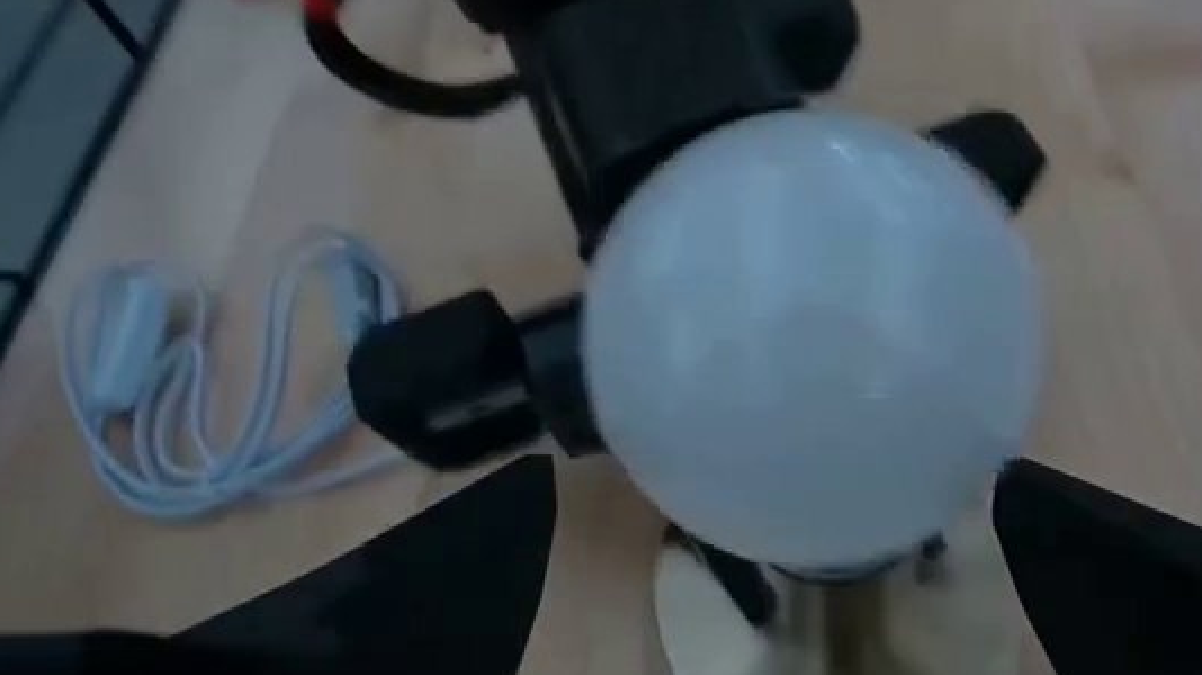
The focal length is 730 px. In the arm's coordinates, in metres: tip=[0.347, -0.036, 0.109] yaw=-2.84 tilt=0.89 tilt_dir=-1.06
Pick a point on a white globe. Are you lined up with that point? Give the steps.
White globe: pixel (809, 367)
Going straight down, the gripper lands at: (771, 483)
Error right in the image ≈ 0.008 m
Error up in the image ≈ 0.007 m
Image right, in the arm's axes = (cos(yaw), sin(yaw)) = (cos(-2.84), sin(-2.84)) = (-0.955, -0.297)
Image up, in the arm's axes = (-sin(yaw), cos(yaw)) = (0.297, -0.955)
Move = error right * image right + error up * image up = 0.008 * (-0.955, -0.297) + 0.007 * (0.297, -0.955) = (-0.006, -0.009) m
Goal = tip + move = (0.347, -0.036) + (-0.006, -0.009) = (0.341, -0.045) m
Length of the move = sqrt((-0.006)^2 + (-0.009)^2) = 0.011 m
Lined up (within 0.02 m)? 0.011 < 0.02, so yes
